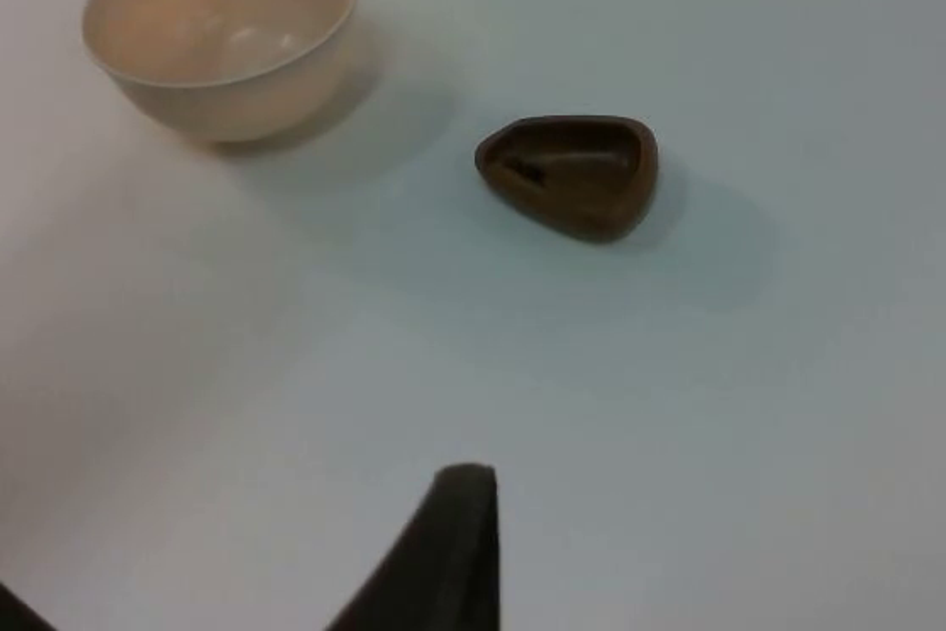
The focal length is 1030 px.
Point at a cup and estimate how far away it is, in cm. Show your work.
Pixel: (577, 206)
Opposite edges: (484, 179), (656, 179)
Span in pixels = 656 - 484 = 172 px
Real span ≈ 8.8 cm
Distance from the camera = focal length * real span / span in pixels = 1030 * 8.8 / 172 = 52.7 cm
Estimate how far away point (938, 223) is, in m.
0.515
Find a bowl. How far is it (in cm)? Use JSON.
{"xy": [221, 21], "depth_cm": 61.7}
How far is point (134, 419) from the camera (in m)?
0.461
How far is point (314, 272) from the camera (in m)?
0.513
